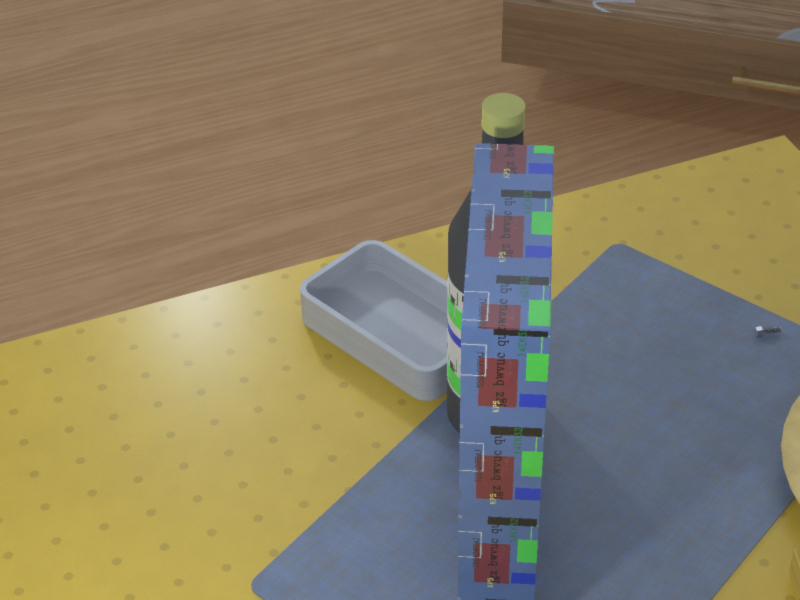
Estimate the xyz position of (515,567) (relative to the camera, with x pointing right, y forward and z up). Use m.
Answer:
(0.079, 1.193, -0.183)

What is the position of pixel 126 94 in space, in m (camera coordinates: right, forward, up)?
(-0.445, 2.843, 0.334)

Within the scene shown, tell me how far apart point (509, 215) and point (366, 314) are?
0.39 meters

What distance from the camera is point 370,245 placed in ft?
4.99

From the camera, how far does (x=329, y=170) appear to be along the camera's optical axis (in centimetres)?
268.4

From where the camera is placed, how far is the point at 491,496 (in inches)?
45.15

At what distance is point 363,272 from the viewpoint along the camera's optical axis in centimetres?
153.7

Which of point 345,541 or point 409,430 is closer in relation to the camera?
point 345,541

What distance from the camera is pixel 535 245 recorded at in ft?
3.62

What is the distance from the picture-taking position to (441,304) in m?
1.50

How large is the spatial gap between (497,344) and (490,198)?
0.413 ft

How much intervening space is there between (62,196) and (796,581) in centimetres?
163.3

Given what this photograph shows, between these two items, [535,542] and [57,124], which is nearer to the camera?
[535,542]

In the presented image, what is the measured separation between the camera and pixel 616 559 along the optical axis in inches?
51.04

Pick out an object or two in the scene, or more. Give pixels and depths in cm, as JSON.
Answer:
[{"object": "box", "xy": [504, 370], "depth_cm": 107.0}]

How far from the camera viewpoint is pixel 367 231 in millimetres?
2573

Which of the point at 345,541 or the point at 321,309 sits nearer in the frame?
the point at 345,541

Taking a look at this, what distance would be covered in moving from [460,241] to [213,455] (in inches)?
10.89
